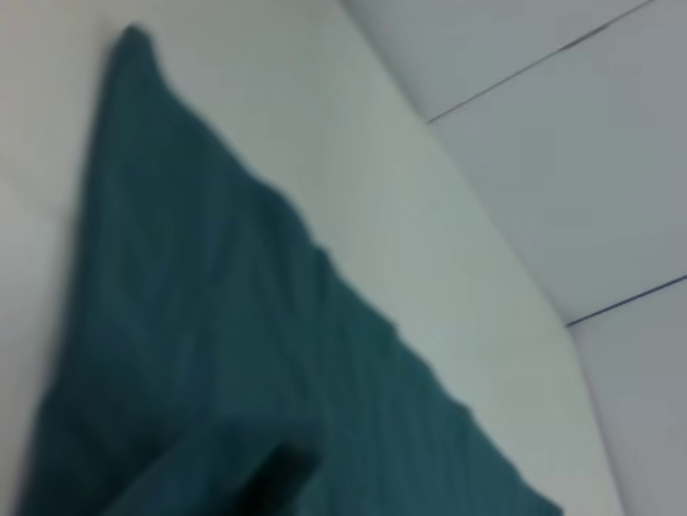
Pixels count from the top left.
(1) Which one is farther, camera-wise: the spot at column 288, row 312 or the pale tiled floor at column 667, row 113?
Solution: pale tiled floor at column 667, row 113
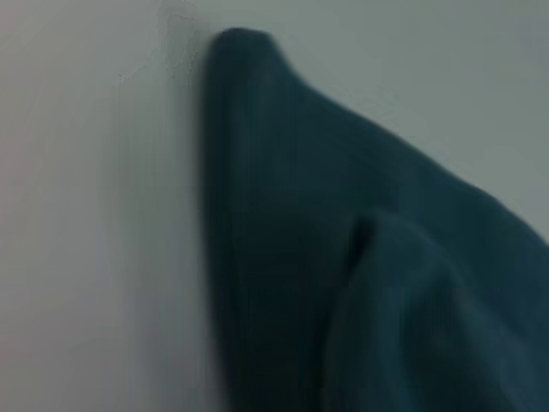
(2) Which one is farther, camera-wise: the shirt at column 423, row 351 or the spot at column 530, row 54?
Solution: spot at column 530, row 54
